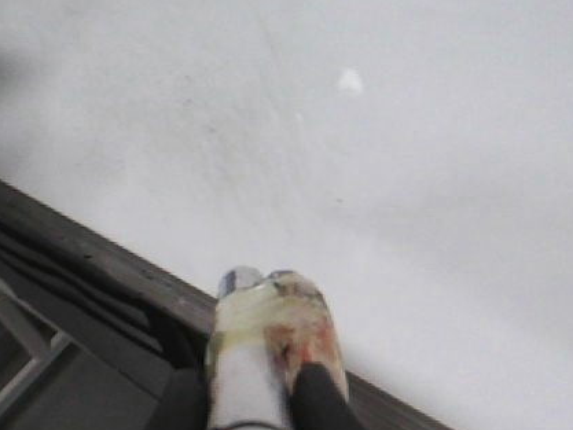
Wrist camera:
Query: Please report the distance between the lens and the spot at <41, 340>.
(A) 51 inches
(B) 14 inches
(C) 27 inches
Result: (A) 51 inches
Query: Judging from the image, how far is the spot at <41, 340> from the spot at <368, 357>?
(A) 15 inches
(B) 9 inches
(C) 26 inches
(D) 45 inches
Result: (D) 45 inches
Query: distance camera the spot at <10, 341>
(A) 152 inches
(B) 51 inches
(C) 88 inches
Result: (B) 51 inches
Query: Tell me how far it is between the spot at <10, 341> and the spot at <320, 169>.
(A) 16 inches
(B) 23 inches
(C) 33 inches
(D) 47 inches
Result: (D) 47 inches
Query: Measure how far the spot at <434, 331> and the spot at <160, 111> are from each other.
(A) 9 inches
(B) 13 inches
(C) 7 inches
(D) 18 inches
Result: (C) 7 inches
Query: When you look at this photo, can you tell me which of the two, the spot at <368, 357> or the spot at <48, 68>, is positioned farther away from the camera that took it?
(A) the spot at <368, 357>
(B) the spot at <48, 68>
Result: (B) the spot at <48, 68>
Query: Find the depth of the spot at <160, 111>.
(A) 13 inches
(B) 8 inches
Result: (A) 13 inches
